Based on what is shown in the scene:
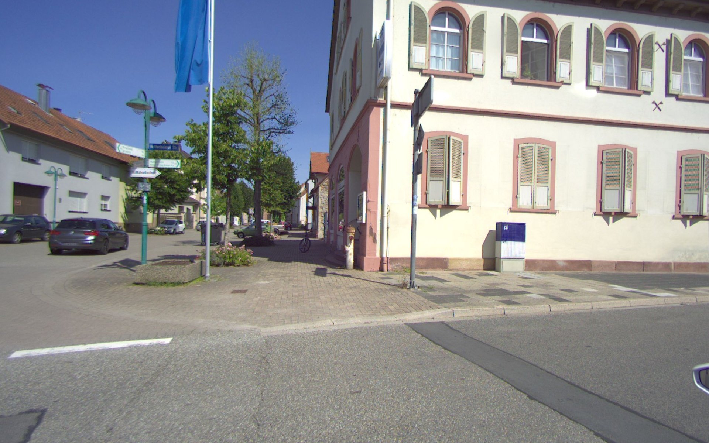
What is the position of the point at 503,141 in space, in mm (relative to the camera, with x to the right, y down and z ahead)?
(4347, -2358, 10814)

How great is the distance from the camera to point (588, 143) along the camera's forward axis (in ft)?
37.0

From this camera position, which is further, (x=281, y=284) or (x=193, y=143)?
(x=193, y=143)

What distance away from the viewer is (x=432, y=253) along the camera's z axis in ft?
34.4

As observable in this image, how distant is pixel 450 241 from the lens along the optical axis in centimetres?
1056

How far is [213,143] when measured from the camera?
1083cm

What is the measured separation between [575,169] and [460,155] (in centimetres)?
379

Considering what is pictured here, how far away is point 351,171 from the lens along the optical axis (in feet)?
47.2

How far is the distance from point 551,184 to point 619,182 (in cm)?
219

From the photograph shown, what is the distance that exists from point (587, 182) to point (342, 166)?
858 centimetres

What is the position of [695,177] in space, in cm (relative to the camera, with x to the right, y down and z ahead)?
(1082, -143, 1164)

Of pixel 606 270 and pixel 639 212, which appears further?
pixel 639 212

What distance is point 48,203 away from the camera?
25842 millimetres

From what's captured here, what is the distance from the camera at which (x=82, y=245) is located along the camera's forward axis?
13561mm

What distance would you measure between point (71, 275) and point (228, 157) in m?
4.86

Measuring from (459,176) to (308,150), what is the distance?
31.5 metres

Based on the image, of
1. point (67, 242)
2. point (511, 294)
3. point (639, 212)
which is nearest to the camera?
point (511, 294)

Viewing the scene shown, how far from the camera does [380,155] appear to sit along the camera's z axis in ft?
33.4

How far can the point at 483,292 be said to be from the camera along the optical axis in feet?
23.1

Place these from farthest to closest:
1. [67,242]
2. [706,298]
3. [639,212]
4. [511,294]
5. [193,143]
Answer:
[67,242] > [639,212] > [193,143] > [706,298] > [511,294]

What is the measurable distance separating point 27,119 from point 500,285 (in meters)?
30.6

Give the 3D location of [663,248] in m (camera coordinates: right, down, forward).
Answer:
(9.93, 0.75, 11.80)
